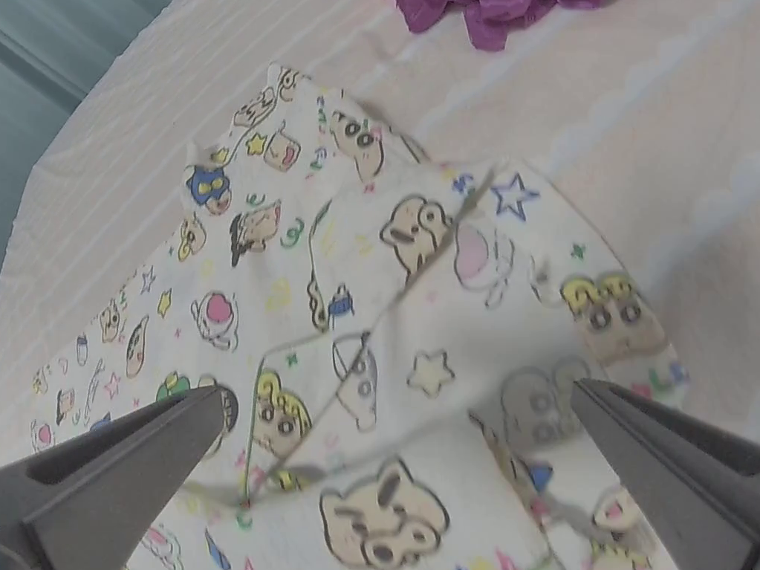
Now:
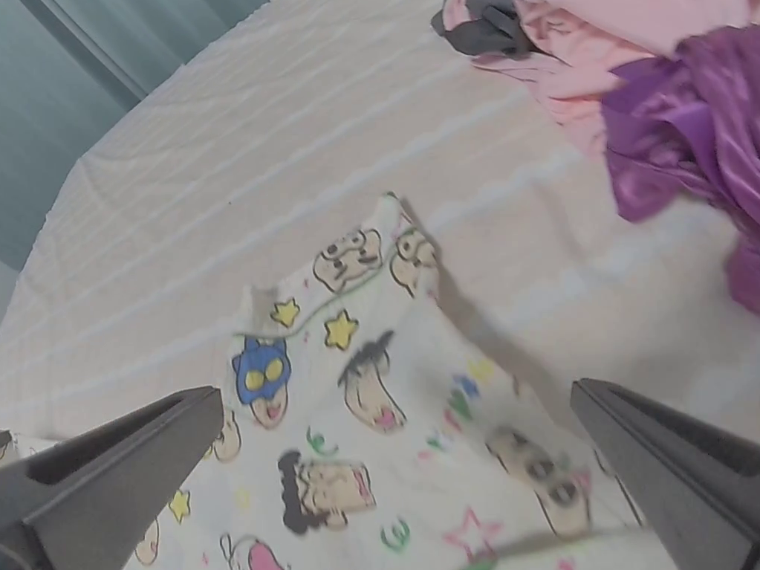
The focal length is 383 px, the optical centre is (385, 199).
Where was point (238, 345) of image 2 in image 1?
[190, 172]
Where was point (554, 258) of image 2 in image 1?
[373, 63]
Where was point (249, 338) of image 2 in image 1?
[197, 167]
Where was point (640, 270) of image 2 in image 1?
[421, 52]
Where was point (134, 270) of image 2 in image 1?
[106, 200]
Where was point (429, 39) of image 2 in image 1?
out of view
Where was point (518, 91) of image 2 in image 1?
out of view
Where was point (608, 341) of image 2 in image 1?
[402, 89]
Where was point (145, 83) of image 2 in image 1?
[84, 83]
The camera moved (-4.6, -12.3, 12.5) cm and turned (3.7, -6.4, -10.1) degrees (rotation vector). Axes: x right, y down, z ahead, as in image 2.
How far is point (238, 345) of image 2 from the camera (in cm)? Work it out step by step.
Same point in image 1: (190, 172)
Lens distortion: too large to triangulate
Estimated depth ≈ 22.8 cm
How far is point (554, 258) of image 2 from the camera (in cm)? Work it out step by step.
Same point in image 1: (373, 63)
Lens distortion: too large to triangulate
Estimated depth ≈ 19.3 cm
